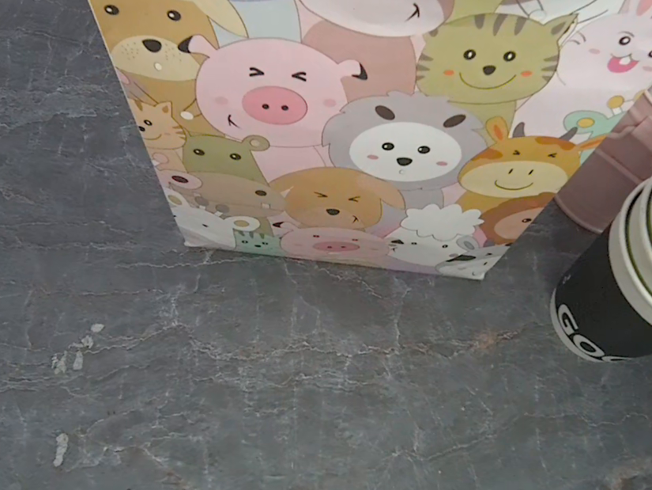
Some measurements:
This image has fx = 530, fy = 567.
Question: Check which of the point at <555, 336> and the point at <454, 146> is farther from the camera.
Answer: point at <555, 336>

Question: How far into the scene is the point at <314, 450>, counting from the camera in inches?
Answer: 12.8

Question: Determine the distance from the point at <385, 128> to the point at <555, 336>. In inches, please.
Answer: 8.4

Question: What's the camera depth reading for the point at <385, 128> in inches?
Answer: 9.2

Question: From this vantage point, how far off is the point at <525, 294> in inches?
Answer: 14.7

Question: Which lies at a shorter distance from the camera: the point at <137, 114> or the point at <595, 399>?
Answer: point at <137, 114>

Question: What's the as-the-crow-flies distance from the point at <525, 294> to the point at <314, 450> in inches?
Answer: 7.0

